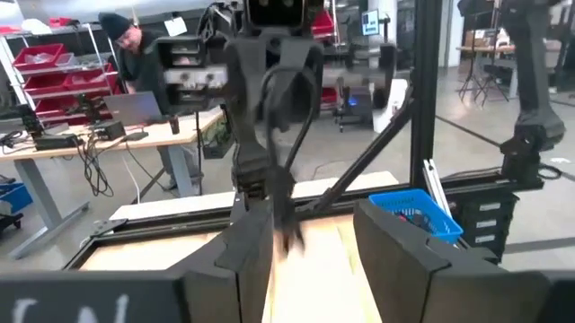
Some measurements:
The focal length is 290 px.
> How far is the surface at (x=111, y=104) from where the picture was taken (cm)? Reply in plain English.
From the viewpoint of this photo, the surface at (x=111, y=104) is 203.2 cm away.
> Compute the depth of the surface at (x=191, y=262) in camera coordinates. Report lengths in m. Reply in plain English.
The camera sees the surface at (x=191, y=262) at a depth of 0.061 m.
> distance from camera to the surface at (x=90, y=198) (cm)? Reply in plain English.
From the viewpoint of this photo, the surface at (x=90, y=198) is 282.4 cm away.
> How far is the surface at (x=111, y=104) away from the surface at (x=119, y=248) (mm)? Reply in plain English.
The surface at (x=111, y=104) and the surface at (x=119, y=248) are 1770 mm apart.
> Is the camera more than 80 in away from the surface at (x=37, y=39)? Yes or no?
Yes
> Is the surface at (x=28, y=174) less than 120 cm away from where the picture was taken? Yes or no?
No
